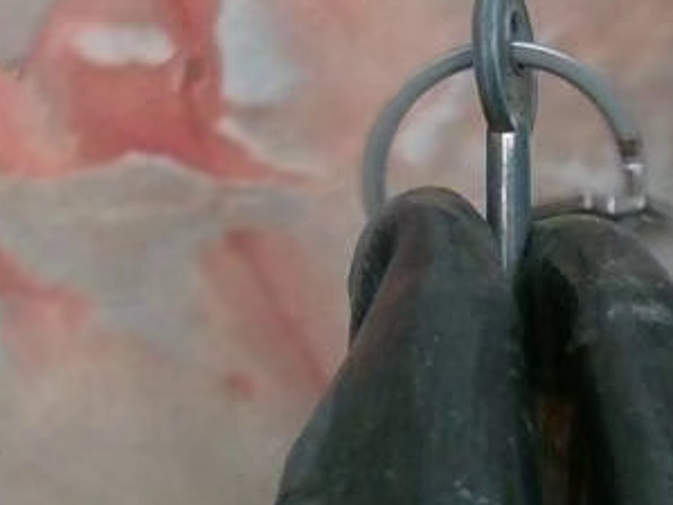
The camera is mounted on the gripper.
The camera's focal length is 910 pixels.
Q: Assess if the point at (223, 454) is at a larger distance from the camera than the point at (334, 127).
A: yes
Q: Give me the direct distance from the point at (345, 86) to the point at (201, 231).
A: 59 millimeters
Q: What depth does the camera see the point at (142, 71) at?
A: 225 millimeters
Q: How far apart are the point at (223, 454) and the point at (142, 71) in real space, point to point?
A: 137 millimeters
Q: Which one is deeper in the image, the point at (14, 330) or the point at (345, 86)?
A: the point at (14, 330)
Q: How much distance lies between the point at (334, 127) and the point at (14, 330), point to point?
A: 116 millimeters
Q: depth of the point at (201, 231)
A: 253 millimeters
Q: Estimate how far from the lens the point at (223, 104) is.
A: 230 millimeters
